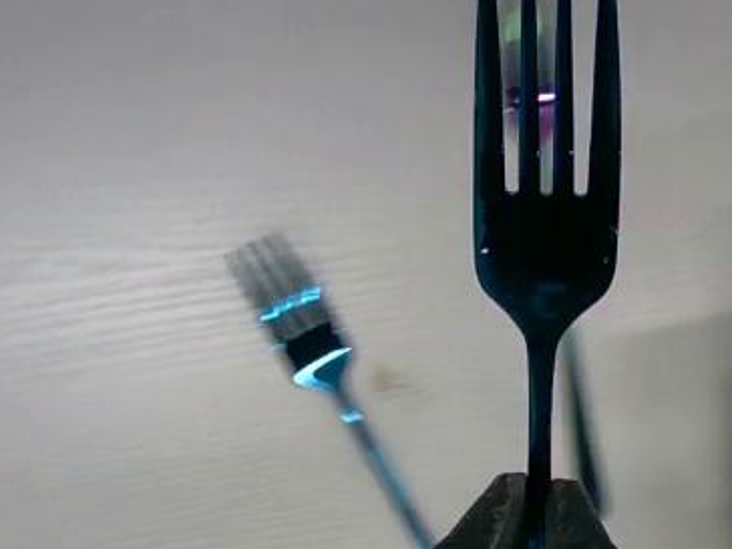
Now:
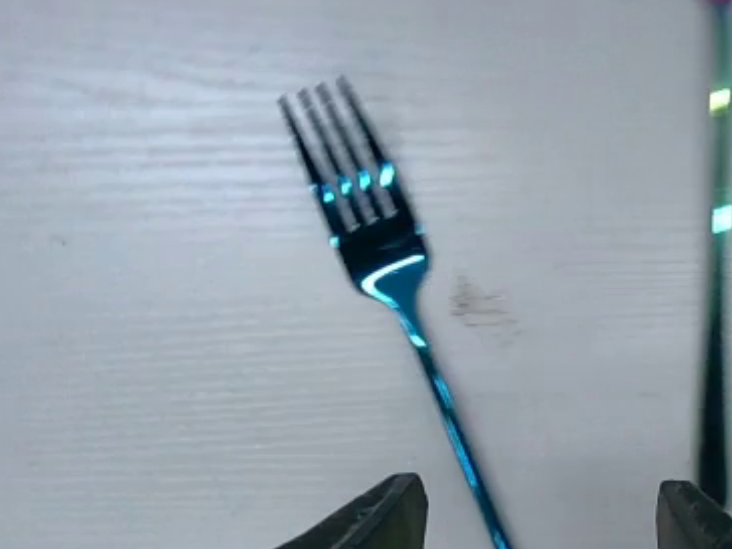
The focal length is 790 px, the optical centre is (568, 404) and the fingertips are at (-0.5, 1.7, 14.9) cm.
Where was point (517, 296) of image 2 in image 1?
[423, 371]
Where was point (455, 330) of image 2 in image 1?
[377, 402]
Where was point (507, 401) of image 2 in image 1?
[422, 449]
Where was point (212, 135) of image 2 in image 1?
[179, 285]
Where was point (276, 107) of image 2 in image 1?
[227, 259]
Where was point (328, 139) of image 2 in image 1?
[271, 275]
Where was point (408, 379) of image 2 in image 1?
[345, 443]
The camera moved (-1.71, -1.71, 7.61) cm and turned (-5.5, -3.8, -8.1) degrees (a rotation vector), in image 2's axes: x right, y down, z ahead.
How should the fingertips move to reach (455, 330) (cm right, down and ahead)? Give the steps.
In image 1: (377, 402)
Lens distortion: small
Corrected for the turn = (377, 402) rotated by (5.5, 3.8, 8.1) degrees = (438, 304)
Shift in y = 304 - 330 = -26 px
Pixels from centre = 304 - 404 = -100 px
Depth = (focal length × move down - pixels from centre × move ahead) / shift = (790 × (-1.71) - (-100) × 7.61) / (-26) = (-1350.9 - (-761)) / (-26) = -589.9 / (-26) = 22.7 cm
Right of the camera = (x - centre x) × depth / focal length = (455 - 568) × 22.7 / 790 = -3.2 cm
Down from the camera = (y - centre y) × depth / focal length = (330 - 404) × 22.7 / 790 = -2.1 cm
From the fingertips = (right, down, depth) - fingertips = (-3.2, -2.1, 22.7) - (-0.5, 1.7, 14.9) = (-2.7, -3.8, 7.8) cm
Between the fingers? no
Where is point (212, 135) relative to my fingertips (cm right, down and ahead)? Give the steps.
In image 1: (179, 285)
Lens distortion: small
Corrected for the turn = (179, 285) rotated by (5.5, 3.8, 8.1) degrees = (260, 161)
Shift in x = 260 - 212 = 48 px
Pixels from centre = 260 - 568 = -308 px
Depth = (focal length × move right - pixels from centre × move ahead) / shift = (790 × (-1.71) - (-308) × 7.61) / 48 = (-1350.9 - (-2343.88)) / 48 = 992.98 / 48 = 20.7 cm
Right of the camera = (x - centre x) × depth / focal length = (212 - 568) × 20.7 / 790 = -9.3 cm
Down from the camera = (y - centre y) × depth / focal length = (135 - 404) × 20.7 / 790 = -7.0 cm
From the fingertips = (right, down, depth) - fingertips = (-9.3, -7.0, 20.7) - (-0.5, 1.7, 14.9) = (-8.8, -8.7, 5.8) cm
Between the fingers? no
